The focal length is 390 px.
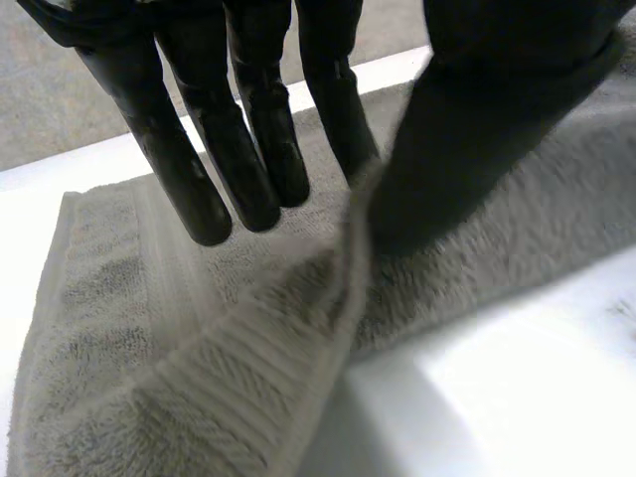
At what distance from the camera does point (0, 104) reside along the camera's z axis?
56.9 cm

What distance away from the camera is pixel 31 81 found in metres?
0.571

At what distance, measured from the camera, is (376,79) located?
657mm

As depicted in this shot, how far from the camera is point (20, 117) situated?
0.584m

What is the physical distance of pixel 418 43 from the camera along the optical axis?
77.9 centimetres

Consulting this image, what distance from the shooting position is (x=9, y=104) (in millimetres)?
573

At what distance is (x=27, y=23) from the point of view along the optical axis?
21.31 inches

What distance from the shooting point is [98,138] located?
0.633 m

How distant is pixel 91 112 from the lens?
61.6cm

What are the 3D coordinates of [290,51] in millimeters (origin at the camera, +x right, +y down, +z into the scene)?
(-50, -340, 691)
